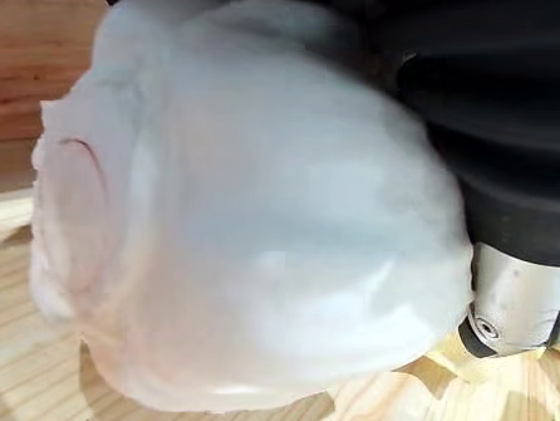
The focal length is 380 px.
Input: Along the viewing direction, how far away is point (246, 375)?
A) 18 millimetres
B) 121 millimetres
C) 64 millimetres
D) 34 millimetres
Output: C)
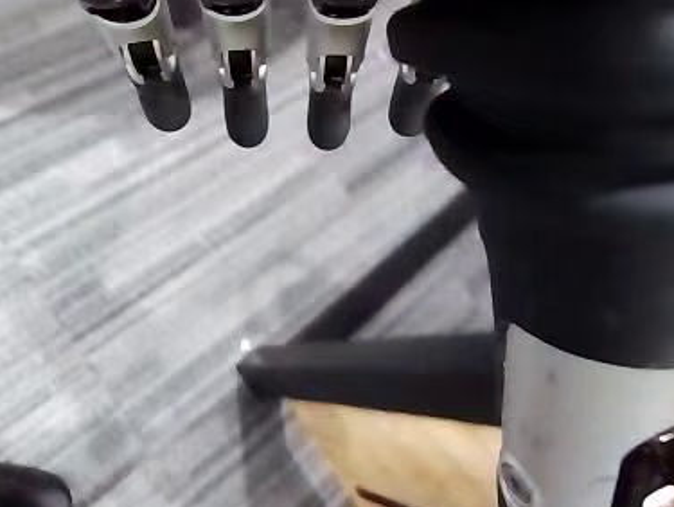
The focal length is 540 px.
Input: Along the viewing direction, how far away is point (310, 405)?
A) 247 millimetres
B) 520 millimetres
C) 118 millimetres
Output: B)
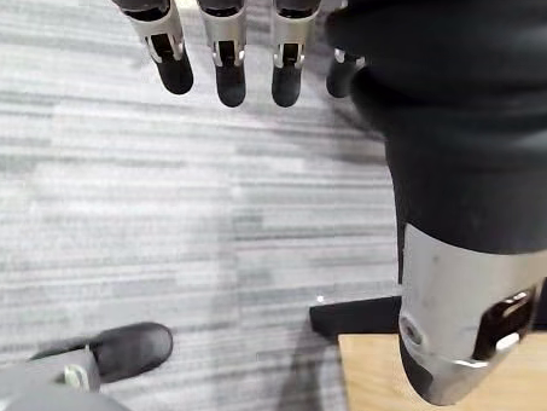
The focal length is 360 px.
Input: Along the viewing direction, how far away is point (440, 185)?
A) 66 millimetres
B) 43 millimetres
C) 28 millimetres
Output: A)
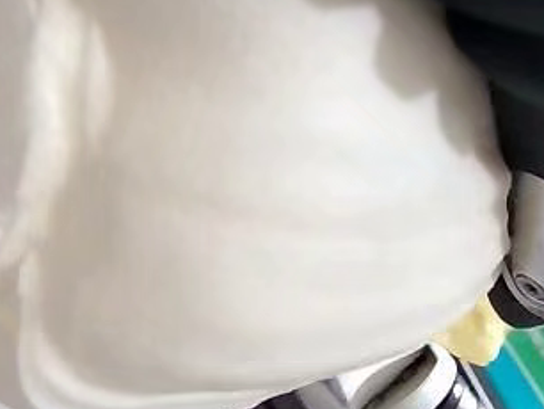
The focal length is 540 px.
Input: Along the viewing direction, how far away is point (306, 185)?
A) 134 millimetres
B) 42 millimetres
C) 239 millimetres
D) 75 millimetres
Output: D)
